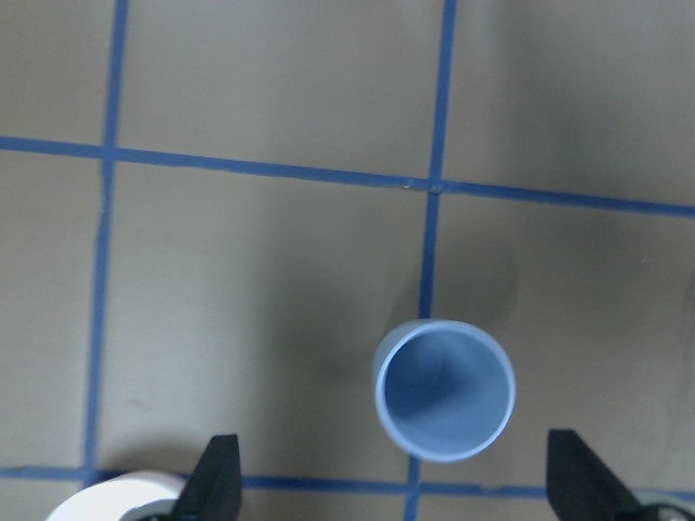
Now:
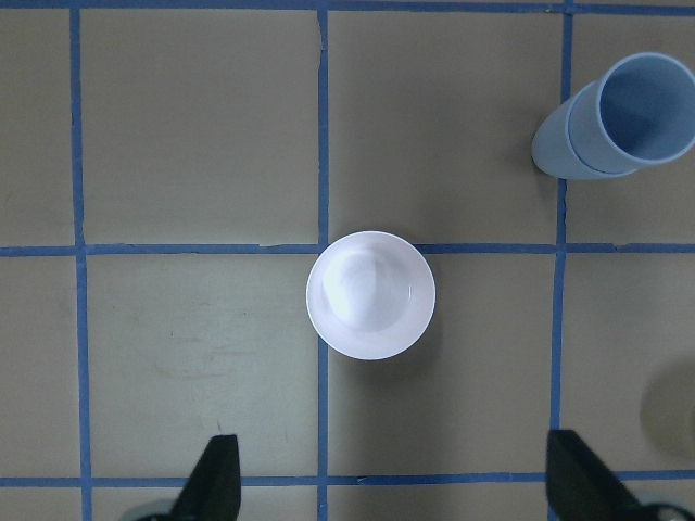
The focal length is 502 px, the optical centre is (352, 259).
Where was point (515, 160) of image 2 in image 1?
[358, 373]
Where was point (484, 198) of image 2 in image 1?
[316, 421]
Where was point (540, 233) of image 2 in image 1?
[387, 469]
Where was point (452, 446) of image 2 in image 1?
out of view
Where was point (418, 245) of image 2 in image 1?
hidden
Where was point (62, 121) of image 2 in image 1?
out of view
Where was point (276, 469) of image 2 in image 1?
out of view
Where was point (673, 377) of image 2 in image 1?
out of view
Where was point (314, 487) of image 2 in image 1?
out of view
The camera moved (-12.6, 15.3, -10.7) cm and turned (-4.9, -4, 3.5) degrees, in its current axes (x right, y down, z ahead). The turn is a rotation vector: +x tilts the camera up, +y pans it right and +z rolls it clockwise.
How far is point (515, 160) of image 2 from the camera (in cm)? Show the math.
Same point in image 1: (358, 373)
Lens distortion: small
Without the rotation = (358, 373) rotated by (4.9, 4, -3.5) degrees = (398, 327)
Shift in y = 327 − 160 = 167 px
Pixels from centre = 327 − 259 = 68 px
Depth = (focal length × move down − pixels from centre × move ahead) / shift = (502 × 15.3 − 68 × (-10.7)) / 167 = (7680.6 − (-727.6)) / 167 = 8408.2 / 167 = 50.3 cm
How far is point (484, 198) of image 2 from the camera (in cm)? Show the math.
Same point in image 1: (316, 421)
Lens distortion: small
Without the rotation = (316, 421) rotated by (4.9, 4, -3.5) degrees = (360, 375)
Shift in y = 375 − 198 = 177 px
Pixels from centre = 375 − 259 = 116 px
Depth = (focal length × move down − pixels from centre × move ahead) / shift = (502 × 15.3 − 116 × (-10.7)) / 177 = (7680.6 − (-1241.2)) / 177 = 8921.8 / 177 = 50.4 cm
